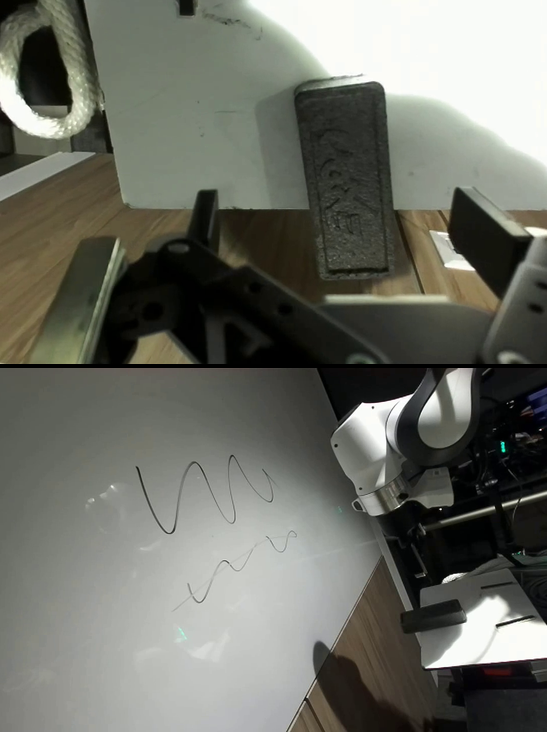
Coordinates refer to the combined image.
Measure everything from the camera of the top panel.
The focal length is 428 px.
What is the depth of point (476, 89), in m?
0.25
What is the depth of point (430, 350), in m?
0.08
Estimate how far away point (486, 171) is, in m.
0.26
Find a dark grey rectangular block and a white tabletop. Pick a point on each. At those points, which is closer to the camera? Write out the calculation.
Dark grey rectangular block: at (345, 177), depth ≈ 25.5 cm
White tabletop: at (190, 124), depth ≈ 29.1 cm
Compare the depths: 25.5 < 29.1
Answer: dark grey rectangular block
